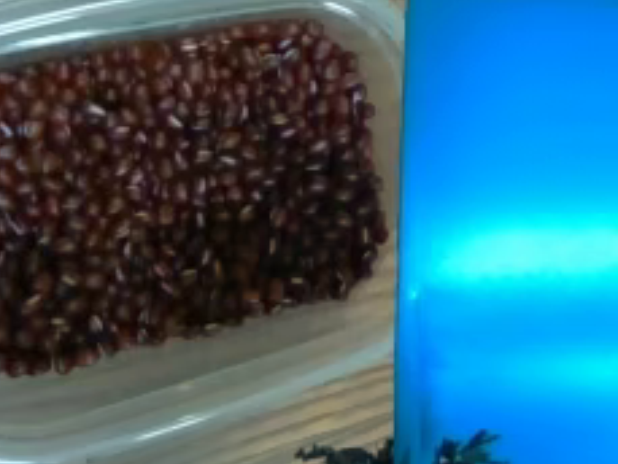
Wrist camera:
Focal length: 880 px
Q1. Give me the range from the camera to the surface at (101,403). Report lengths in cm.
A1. roughly 31.2 centimetres

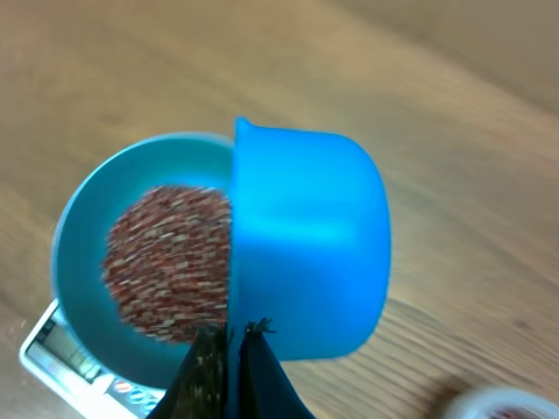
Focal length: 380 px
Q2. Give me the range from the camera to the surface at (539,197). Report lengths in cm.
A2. roughly 39.0 centimetres

